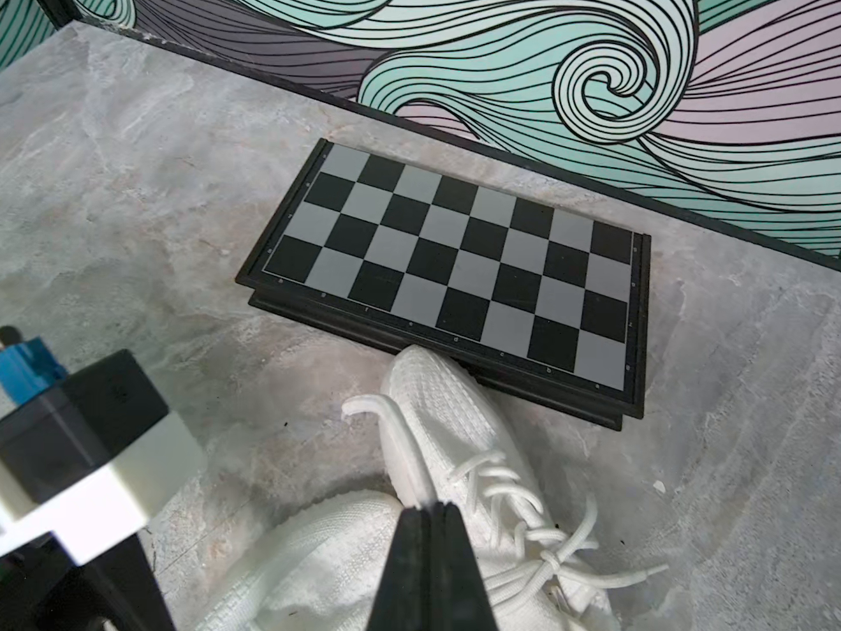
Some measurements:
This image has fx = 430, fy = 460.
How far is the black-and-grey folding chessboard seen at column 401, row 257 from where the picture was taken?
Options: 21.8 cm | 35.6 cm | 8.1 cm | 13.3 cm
35.6 cm
